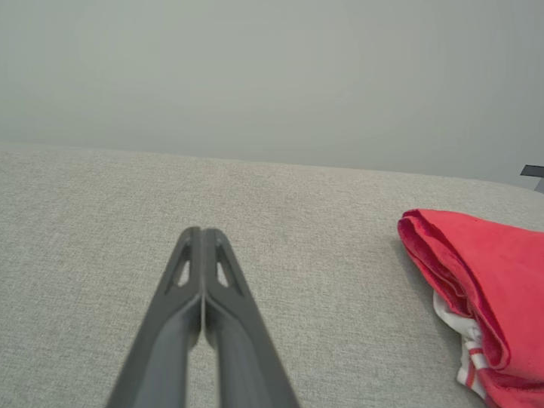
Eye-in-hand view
<question>how far point (244, 191) from point (84, 222)
In m, please.</question>
<answer>0.164 metres</answer>
<question>So how far away from us is point (416, 283) in this picture, in m?</question>
<answer>0.312 metres</answer>
<question>How much further from the lens than point (269, 303) is point (487, 19), in m?</question>
<answer>0.309 metres</answer>
